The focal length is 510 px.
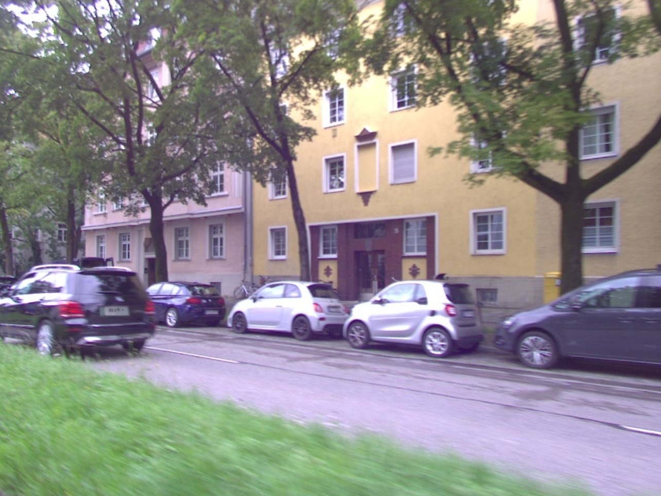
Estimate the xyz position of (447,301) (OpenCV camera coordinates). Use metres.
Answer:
(2.32, 1.04, 10.34)

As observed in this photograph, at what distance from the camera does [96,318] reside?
25.0 feet

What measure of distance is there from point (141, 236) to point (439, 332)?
29.1 meters

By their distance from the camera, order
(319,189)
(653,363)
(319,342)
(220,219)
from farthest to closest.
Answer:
(220,219)
(319,189)
(319,342)
(653,363)

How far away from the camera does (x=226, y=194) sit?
2901 cm

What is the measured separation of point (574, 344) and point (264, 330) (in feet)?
24.5

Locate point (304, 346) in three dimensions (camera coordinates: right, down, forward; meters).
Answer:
(-0.62, 2.21, 11.86)

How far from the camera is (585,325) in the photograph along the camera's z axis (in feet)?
28.2

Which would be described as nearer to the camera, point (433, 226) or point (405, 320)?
point (405, 320)

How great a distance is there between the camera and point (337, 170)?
24664 mm

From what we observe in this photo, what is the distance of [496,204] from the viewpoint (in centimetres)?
1952

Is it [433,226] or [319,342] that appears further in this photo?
[433,226]

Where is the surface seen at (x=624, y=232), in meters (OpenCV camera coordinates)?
(9.37, -0.48, 16.96)

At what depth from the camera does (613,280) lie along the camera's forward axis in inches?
337

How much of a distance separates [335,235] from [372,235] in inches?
72.1

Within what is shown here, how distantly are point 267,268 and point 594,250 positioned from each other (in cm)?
1525

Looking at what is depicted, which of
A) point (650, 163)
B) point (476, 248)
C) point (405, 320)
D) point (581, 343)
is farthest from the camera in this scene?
point (476, 248)

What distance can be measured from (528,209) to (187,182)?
15.1 meters

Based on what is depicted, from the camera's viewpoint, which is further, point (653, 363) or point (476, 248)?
point (476, 248)

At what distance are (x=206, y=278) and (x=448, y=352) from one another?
22.0 metres

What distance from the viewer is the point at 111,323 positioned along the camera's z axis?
7.63m

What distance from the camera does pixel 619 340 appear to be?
8273 millimetres

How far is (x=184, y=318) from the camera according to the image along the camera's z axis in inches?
345
